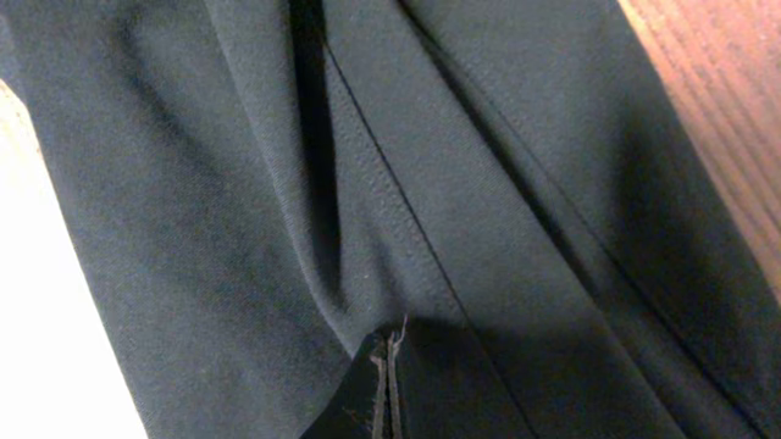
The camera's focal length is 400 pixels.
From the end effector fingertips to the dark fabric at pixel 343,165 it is 5 centimeters.
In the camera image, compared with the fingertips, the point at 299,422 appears lower.
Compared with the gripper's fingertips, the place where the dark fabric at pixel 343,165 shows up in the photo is higher.
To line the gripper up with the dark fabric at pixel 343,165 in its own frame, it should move 1 centimeter to the left and 4 centimeters up.
